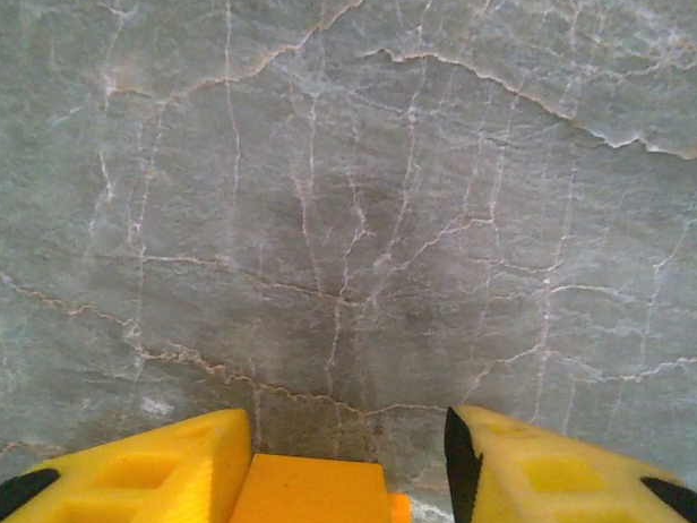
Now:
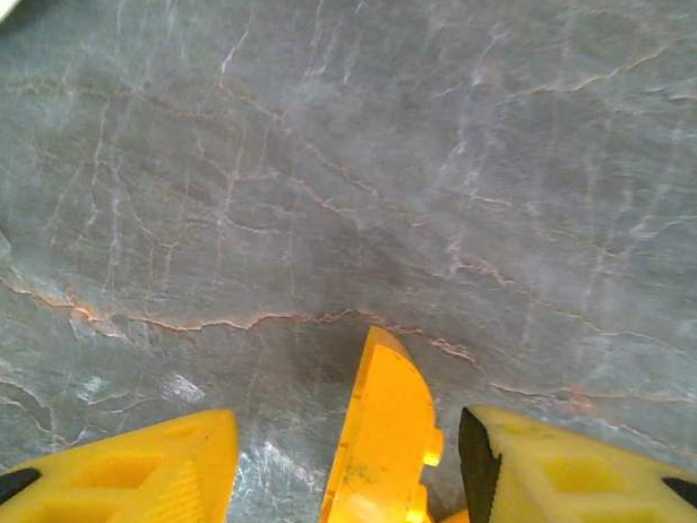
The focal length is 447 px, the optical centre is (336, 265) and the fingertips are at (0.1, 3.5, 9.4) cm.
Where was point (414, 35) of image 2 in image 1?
[5, 36]
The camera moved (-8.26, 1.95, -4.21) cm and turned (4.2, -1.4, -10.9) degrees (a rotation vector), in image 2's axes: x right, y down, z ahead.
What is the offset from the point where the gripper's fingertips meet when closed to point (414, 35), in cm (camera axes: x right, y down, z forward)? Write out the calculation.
In image 1: (5, 36)
Lens distortion: small
Without the rotation = (5, 36) rotated by (-4.2, 1.4, 10.9) degrees = (77, 26)
Parallax in x = 77 - 414 = -337 px
Pixels from centre = 77 - 336 = -259 px
Depth = (focal length * move right - pixels from centre * move ahead) / parallax = (447 * (-8.26) - (-259) * (-4.21)) / (-337) = (-3692.22 - 1090.39) / (-337) = -4782.61 / (-337) = 14.2 cm
Right of the camera = (x - centre x) * depth / focal length = (414 - 336) * 14.2 / 447 = 2.5 cm
Down from the camera = (y - centre y) * depth / focal length = (35 - 265) * 14.2 / 447 = -7.3 cm
From the fingertips = (right, down, depth) - fingertips = (2.5, -7.3, 14.2) - (0.1, 3.5, 9.4) = (2.4, -10.8, 4.8) cm
If I closed now, would that point be between the fingertips? no
